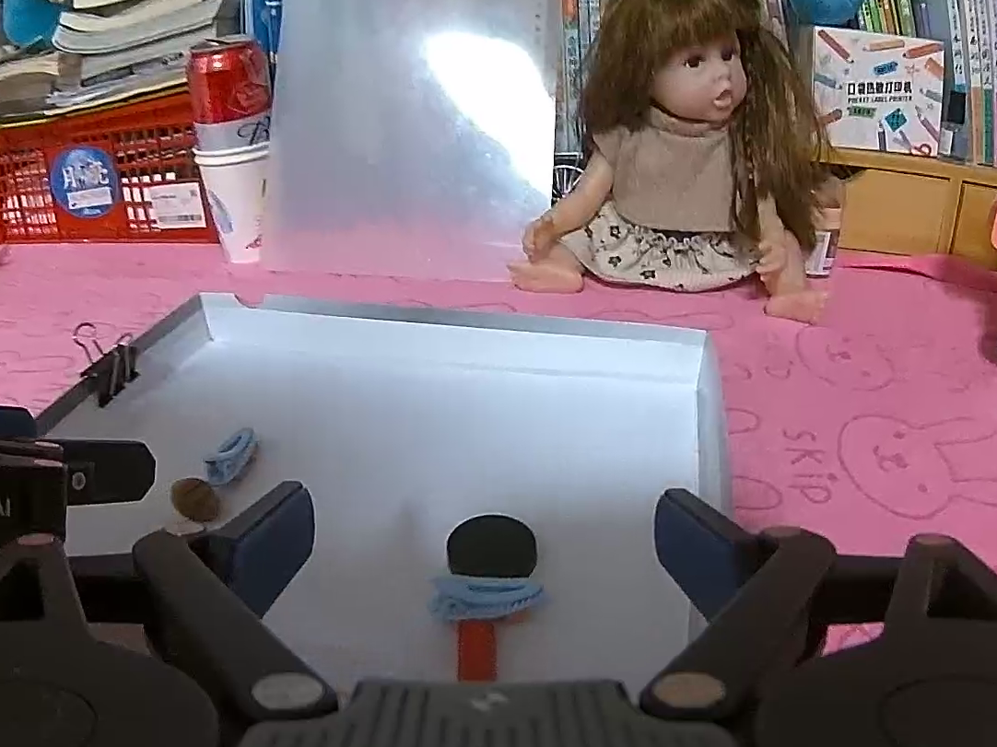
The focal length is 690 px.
What's the black round disc located at (486, 546)'s width? Report lengths in cm.

3.3 cm

